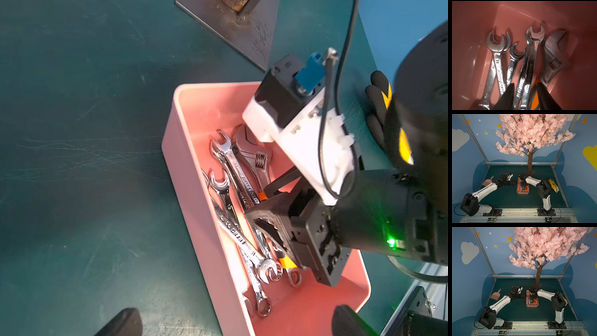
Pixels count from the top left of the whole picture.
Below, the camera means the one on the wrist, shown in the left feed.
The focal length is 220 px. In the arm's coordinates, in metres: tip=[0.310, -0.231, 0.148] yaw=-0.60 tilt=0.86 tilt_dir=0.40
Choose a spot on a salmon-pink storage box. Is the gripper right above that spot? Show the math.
Salmon-pink storage box: pixel (193, 210)
Where the gripper would land: (164, 260)
Offset right in the image ≈ 0.013 m
Offset up in the image ≈ 0.041 m
Image right, in the arm's axes = (cos(yaw), sin(yaw)) = (cos(-0.60), sin(-0.60)) = (0.825, -0.565)
Image up, in the arm's axes = (-sin(yaw), cos(yaw)) = (0.565, 0.825)
Move = offset right × image right + offset up × image up = 0.013 × (0.825, -0.565) + 0.041 × (0.565, 0.825) = (0.034, 0.026) m
Target = tip + move = (0.310, -0.231) + (0.034, 0.026) = (0.344, -0.205) m
Distance to move = √(0.034² + 0.026²) = 0.043 m
Lined up (within 0.02 m)? 0.043 ≥ 0.02, so no
